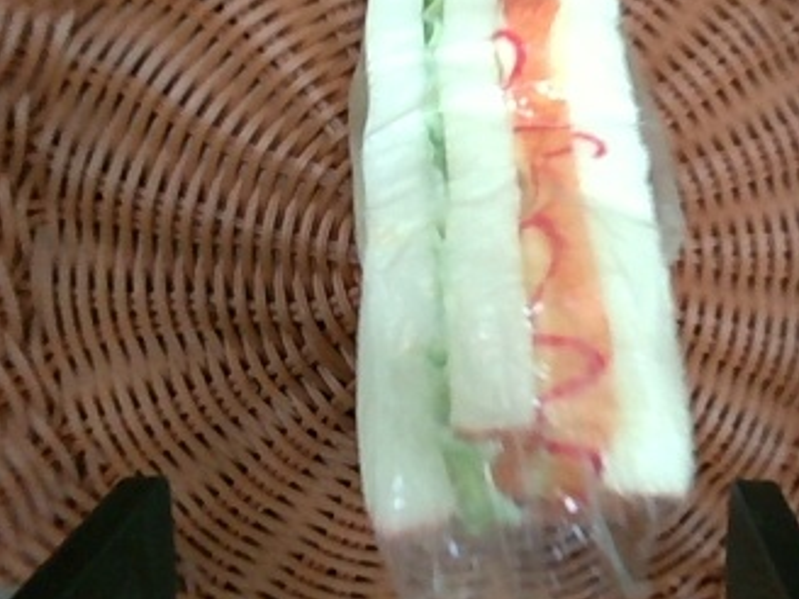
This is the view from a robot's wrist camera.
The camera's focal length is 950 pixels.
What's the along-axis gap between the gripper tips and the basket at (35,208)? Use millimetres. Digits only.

79

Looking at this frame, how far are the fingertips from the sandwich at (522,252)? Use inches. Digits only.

1.8

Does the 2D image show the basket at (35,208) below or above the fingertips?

above

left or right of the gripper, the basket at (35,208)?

left

